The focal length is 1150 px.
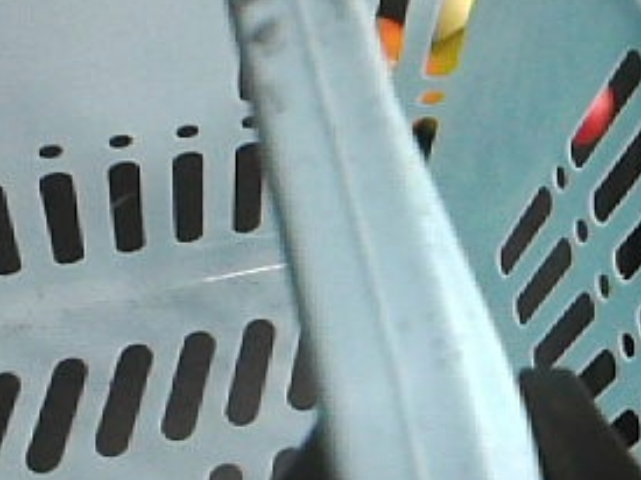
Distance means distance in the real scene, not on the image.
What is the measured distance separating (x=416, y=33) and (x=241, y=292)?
106mm

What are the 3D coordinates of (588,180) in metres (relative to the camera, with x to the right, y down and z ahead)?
(0.072, -0.016, 0.305)

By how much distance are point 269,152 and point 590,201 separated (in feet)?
0.73

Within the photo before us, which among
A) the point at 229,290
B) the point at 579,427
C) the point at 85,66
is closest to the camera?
the point at 579,427

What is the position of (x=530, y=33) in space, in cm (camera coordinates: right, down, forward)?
(4.9, -4.8, 26.4)

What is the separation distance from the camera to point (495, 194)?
1.105 ft

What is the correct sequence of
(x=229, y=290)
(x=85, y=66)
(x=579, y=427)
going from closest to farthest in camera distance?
1. (x=579, y=427)
2. (x=85, y=66)
3. (x=229, y=290)

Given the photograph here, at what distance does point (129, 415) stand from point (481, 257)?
0.12m

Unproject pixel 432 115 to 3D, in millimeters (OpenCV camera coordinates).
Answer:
(32, -36, 326)

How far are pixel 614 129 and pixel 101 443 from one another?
0.16 meters

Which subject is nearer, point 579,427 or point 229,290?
point 579,427

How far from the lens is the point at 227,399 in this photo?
0.34 meters

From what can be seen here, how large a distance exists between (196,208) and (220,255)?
1.7 centimetres

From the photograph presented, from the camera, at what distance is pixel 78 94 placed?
0.27 metres

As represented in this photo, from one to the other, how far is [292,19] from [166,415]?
0.25 meters

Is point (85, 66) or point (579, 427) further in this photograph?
point (85, 66)

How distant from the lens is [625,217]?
0.29 meters

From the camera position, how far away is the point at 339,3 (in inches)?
3.86

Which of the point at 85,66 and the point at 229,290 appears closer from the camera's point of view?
the point at 85,66

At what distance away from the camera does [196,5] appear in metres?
0.25

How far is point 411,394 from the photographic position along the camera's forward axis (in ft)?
0.29

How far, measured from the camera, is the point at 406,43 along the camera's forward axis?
0.960 ft

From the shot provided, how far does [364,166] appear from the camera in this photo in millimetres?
93
